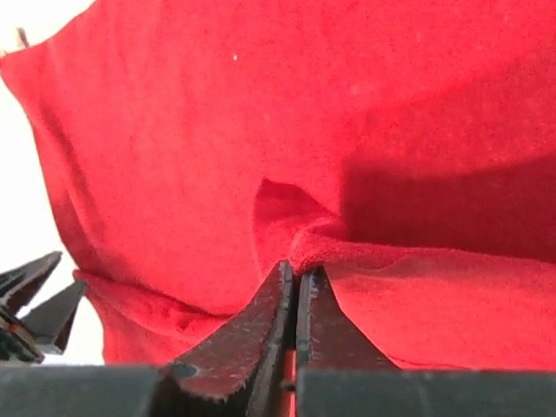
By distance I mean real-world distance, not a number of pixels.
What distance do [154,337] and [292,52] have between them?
34.1 centimetres

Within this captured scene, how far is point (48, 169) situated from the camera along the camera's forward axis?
1.920 feet

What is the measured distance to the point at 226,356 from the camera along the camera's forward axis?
0.271 feet

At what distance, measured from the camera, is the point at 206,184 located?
413 mm

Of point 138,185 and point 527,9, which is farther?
point 138,185

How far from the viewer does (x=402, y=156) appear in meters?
0.279

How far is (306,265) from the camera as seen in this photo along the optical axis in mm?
141

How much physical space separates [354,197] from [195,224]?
6.77 inches

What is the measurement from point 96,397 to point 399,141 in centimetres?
26.1

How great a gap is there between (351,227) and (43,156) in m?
0.403

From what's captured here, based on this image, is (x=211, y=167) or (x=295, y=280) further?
(x=211, y=167)

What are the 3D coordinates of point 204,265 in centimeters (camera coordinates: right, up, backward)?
(-6.1, -4.8, -44.6)

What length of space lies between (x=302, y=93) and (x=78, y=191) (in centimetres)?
33.3

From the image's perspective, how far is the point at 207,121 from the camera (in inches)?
15.36

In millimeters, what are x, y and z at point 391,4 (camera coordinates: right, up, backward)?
(57, 103, -260)

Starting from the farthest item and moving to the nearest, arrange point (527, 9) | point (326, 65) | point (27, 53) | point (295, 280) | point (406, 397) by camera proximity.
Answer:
point (27, 53) → point (326, 65) → point (527, 9) → point (295, 280) → point (406, 397)

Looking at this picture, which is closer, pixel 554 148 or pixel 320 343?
pixel 320 343

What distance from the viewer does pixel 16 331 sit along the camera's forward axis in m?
0.506

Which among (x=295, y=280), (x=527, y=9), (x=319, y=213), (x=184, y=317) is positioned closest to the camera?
(x=295, y=280)

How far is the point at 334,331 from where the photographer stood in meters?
0.093

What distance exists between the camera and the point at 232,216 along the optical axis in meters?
0.399

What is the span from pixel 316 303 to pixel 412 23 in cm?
19.2

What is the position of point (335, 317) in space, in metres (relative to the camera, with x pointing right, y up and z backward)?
(0.011, -0.021, -0.101)
